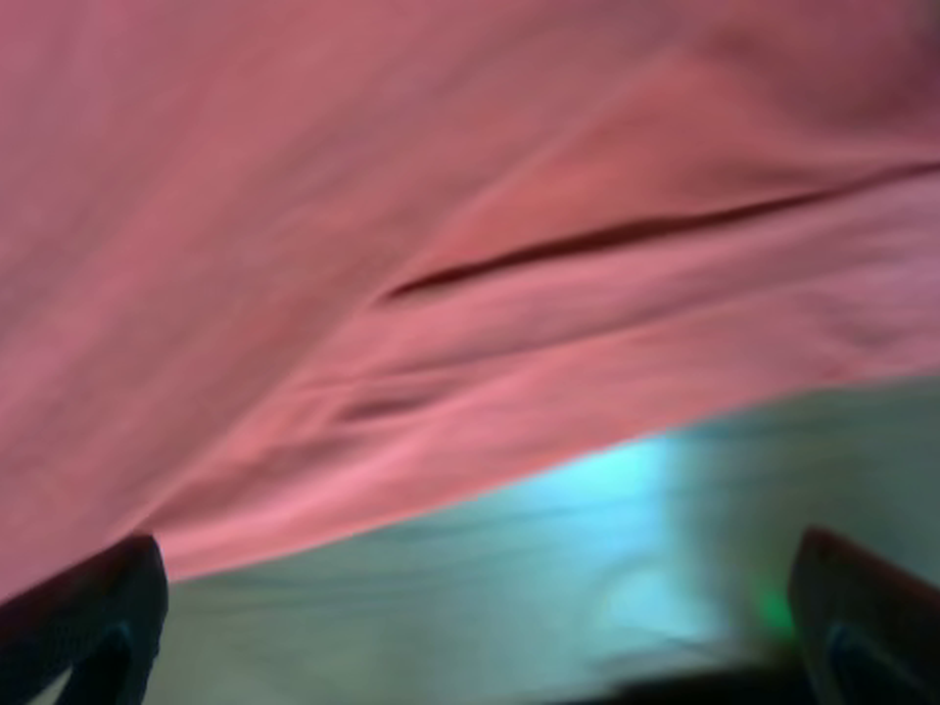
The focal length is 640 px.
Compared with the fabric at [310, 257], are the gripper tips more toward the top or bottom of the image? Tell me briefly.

The gripper tips are nearer the bottom of the image than the fabric at [310, 257].

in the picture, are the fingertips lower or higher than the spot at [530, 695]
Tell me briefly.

The fingertips are higher in the picture.

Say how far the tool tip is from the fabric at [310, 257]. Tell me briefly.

Straight-line range from the fingertips to the fabric: 0.142 m.

